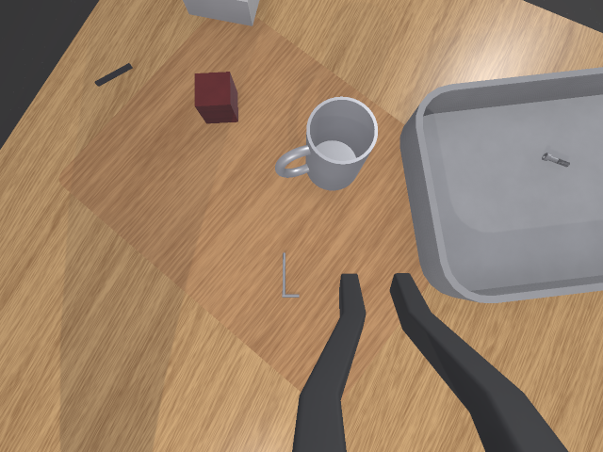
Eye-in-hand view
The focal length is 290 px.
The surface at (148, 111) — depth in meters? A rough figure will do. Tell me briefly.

Roughly 0.37 m from the viewpoint.

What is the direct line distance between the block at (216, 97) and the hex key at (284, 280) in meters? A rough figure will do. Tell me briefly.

Roughly 0.22 m in a straight line.

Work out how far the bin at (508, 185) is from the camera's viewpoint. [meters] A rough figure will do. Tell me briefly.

0.35 m.

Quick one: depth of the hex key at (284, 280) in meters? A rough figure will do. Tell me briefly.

Roughly 0.34 m from the viewpoint.

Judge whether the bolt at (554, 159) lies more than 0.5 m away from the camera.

no

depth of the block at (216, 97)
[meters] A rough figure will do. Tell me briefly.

About 0.33 m.

